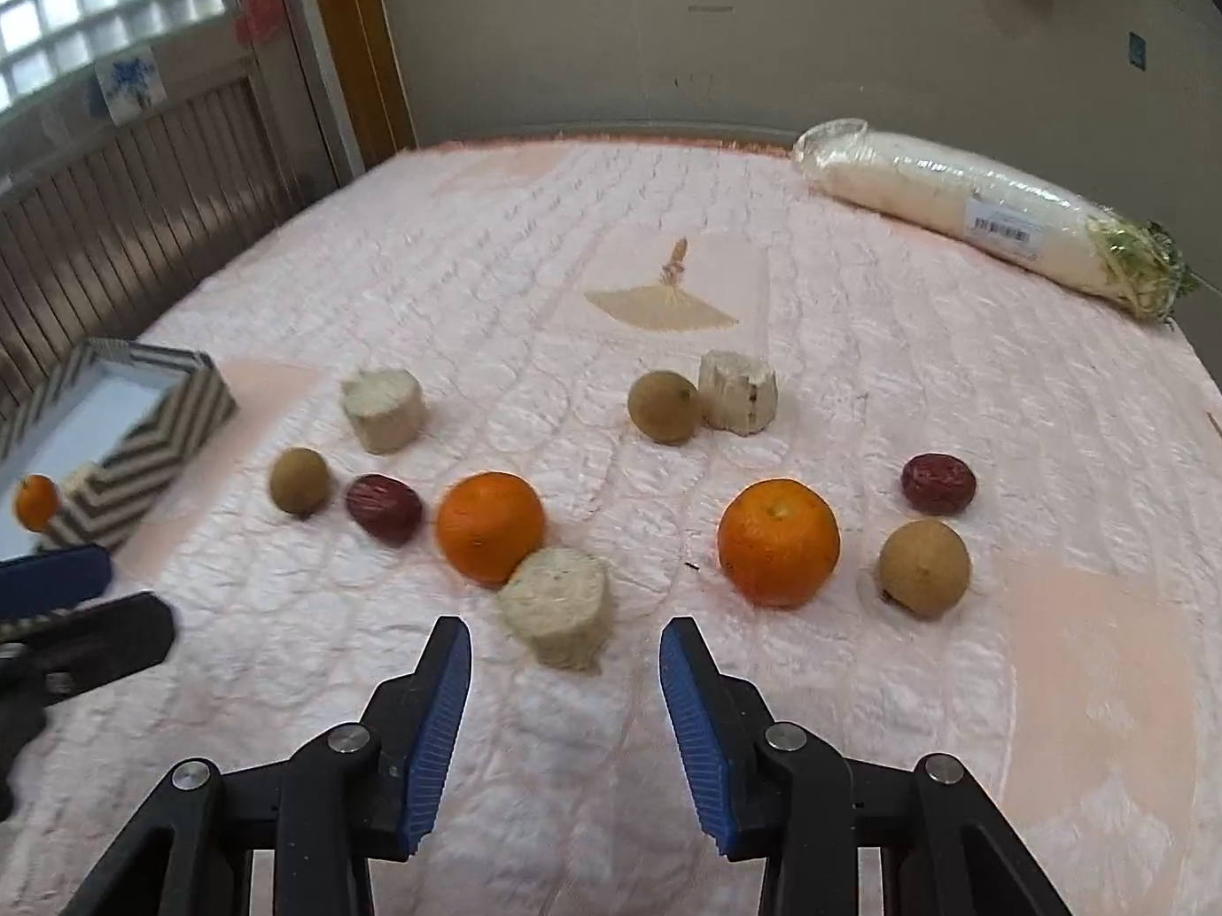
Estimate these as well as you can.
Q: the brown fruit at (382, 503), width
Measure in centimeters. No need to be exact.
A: about 2 cm
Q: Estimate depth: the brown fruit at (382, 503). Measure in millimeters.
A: about 168 mm
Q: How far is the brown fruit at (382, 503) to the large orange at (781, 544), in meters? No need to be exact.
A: about 0.12 m
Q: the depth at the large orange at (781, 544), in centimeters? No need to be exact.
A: about 13 cm
